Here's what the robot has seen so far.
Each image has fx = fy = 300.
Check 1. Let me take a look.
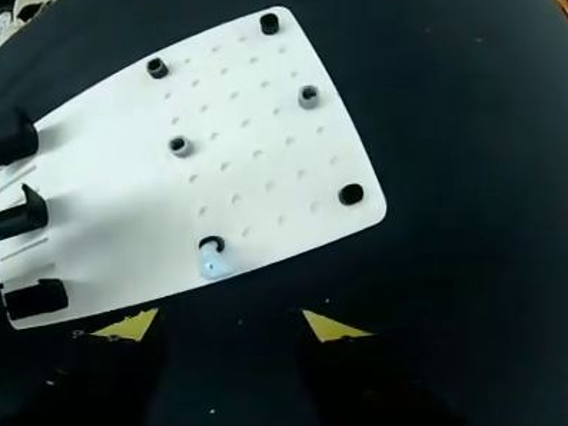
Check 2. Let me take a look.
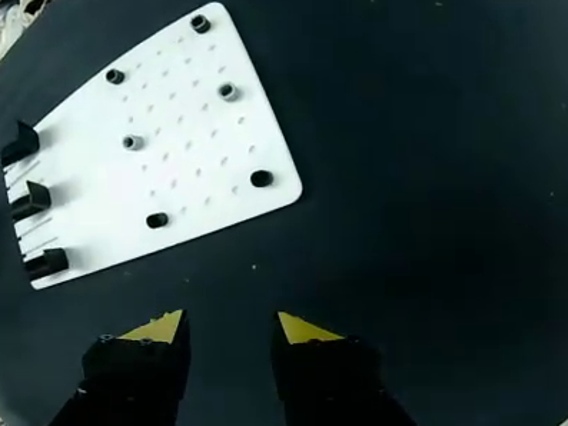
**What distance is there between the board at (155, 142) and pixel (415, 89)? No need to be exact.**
18 centimeters

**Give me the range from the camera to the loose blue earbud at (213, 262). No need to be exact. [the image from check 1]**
13 centimeters

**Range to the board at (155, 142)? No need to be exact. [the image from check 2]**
20 centimeters

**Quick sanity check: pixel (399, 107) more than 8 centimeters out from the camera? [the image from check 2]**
yes

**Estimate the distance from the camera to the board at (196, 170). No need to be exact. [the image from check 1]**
17 centimeters

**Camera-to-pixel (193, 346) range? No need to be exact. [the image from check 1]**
17 centimeters

